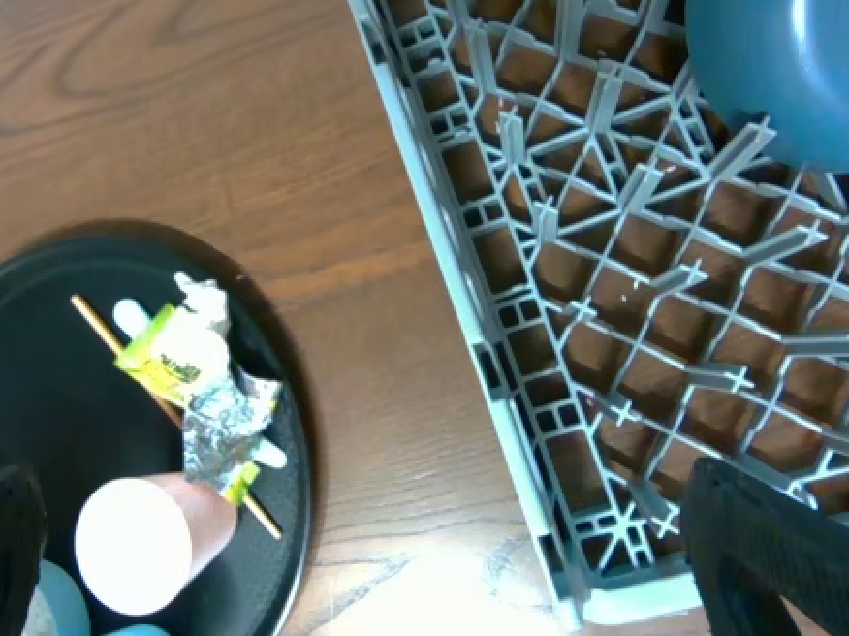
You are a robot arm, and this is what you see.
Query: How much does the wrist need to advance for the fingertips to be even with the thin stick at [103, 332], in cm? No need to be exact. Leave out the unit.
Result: 34
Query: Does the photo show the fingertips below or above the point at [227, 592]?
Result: above
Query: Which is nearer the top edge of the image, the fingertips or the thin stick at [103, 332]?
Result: the thin stick at [103, 332]
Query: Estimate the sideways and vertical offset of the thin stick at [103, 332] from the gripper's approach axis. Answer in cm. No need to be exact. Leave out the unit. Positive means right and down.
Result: -20, 16
